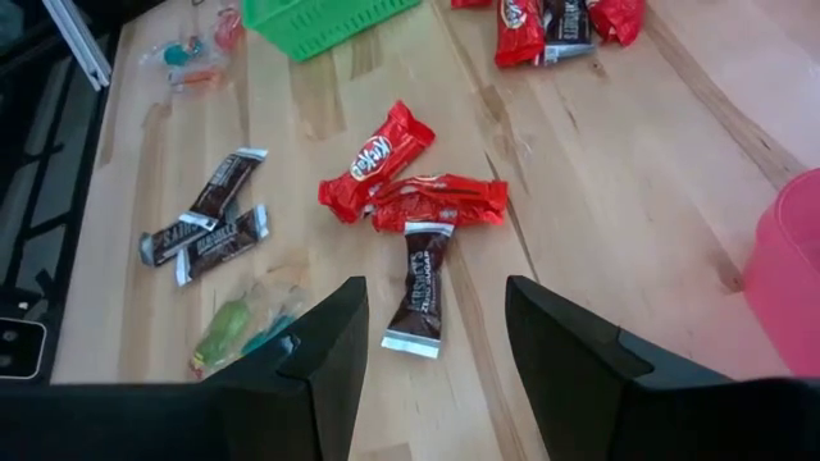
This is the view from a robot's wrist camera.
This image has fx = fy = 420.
**Question:** Measuring in pixels up from the bottom edge of the photo, is the red-wrapped candy at column 402, row 138 at a lesser height than the dark brown candy bar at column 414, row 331?
Options: no | yes
**Answer:** no

**Question:** Would a line sliding down from the top of the photo reach the dark brown candy bar before the red-wrapped candy at column 402, row 138?
Options: yes | no
**Answer:** no

